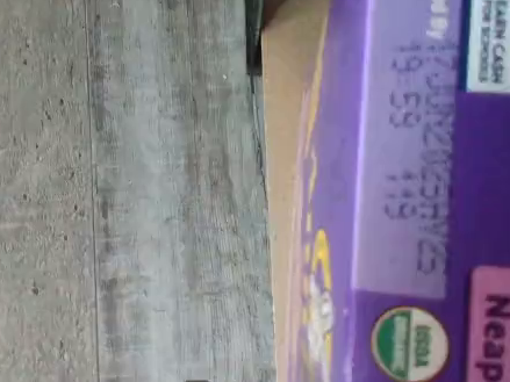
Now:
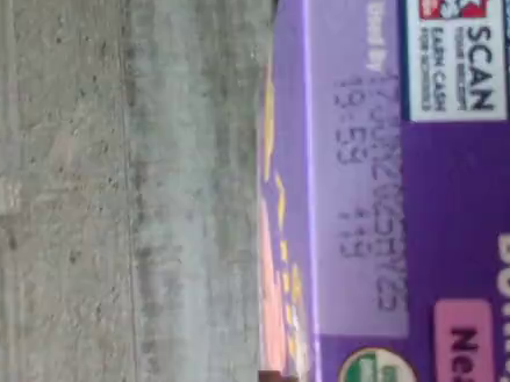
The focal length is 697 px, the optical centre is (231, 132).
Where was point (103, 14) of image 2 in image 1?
[71, 35]
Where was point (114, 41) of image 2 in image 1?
[82, 62]
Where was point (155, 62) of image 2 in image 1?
[123, 84]
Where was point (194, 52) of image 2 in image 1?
[165, 74]
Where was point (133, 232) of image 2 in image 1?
[98, 262]
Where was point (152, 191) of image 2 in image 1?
[119, 218]
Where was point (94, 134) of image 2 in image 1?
[60, 159]
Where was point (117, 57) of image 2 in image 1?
[85, 79]
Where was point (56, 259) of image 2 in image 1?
[18, 290]
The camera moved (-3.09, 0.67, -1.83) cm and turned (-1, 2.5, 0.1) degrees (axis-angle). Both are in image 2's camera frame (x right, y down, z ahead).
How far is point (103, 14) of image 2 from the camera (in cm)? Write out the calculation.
Same point in image 1: (71, 35)
Lens distortion: small
Corrected for the turn = (71, 35) rotated by (1, -2.5, -0.1) degrees = (38, 22)
Parallax in x = 38 − 103 = -65 px
Pixels from centre = 38 − 231 = -193 px
Depth = (focal length × move right − pixels from centre × move ahead) ÷ parallax = (697 × (-3.09) − (-193) × (-1.83)) ÷ (-65) = (-2153.73 − 353.19) ÷ (-65) = -2506.92 ÷ (-65) = 38.6 cm
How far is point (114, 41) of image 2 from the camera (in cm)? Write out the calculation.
Same point in image 1: (82, 62)
Lens distortion: small
Corrected for the turn = (82, 62) rotated by (1, -2.5, -0.1) degrees = (49, 49)
Parallax in x = 49 − 114 = -65 px
Pixels from centre = 49 − 231 = -182 px
Depth = (focal length × move right − pixels from centre × move ahead) ÷ parallax = (697 × (-3.09) − (-182) × (-1.83)) ÷ (-65) = (-2153.73 − 333.06) ÷ (-65) = -2486.79 ÷ (-65) = 38.3 cm
